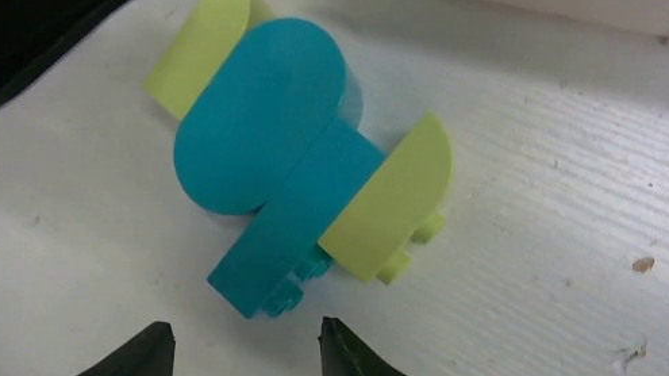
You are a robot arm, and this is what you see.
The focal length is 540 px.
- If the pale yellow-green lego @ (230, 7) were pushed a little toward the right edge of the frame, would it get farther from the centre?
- no
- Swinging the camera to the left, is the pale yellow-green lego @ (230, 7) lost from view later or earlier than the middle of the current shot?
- later
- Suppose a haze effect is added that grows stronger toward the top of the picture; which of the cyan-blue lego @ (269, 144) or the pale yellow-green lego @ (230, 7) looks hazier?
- the pale yellow-green lego
